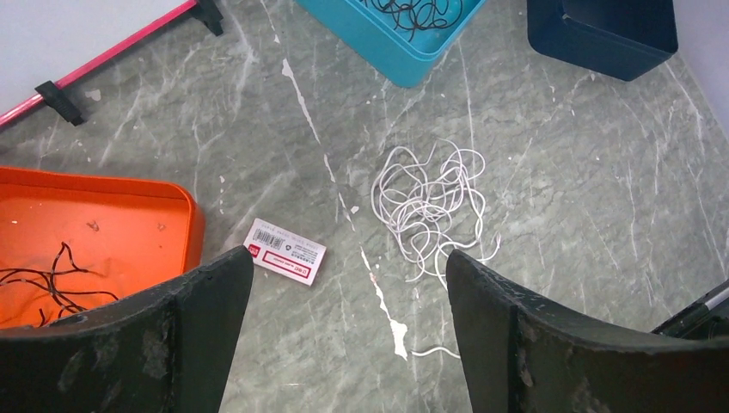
Would the pink-rimmed whiteboard at [62, 36] be left of centre in a horizontally flipped copy of this image?
no
If the camera rolled a full turn around its lens axis, which side of the image would the pink-rimmed whiteboard at [62, 36] be on, right or left?
left
